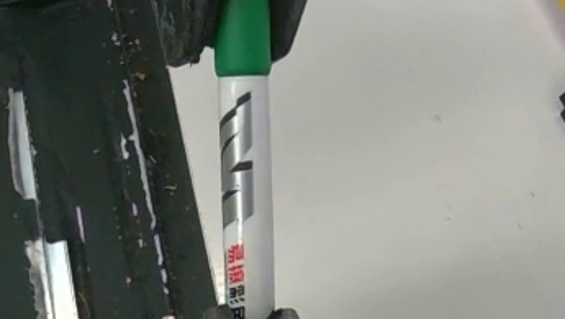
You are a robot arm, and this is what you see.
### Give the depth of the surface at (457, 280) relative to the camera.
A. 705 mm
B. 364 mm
B.

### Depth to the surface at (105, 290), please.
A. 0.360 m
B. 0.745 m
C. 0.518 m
A.

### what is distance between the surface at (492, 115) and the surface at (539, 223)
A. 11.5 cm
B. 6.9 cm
B.

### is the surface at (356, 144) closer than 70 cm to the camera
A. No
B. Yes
B.

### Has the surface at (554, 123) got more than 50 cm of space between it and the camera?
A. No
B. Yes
A.

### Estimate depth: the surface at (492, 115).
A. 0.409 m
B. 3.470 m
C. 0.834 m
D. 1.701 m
A.

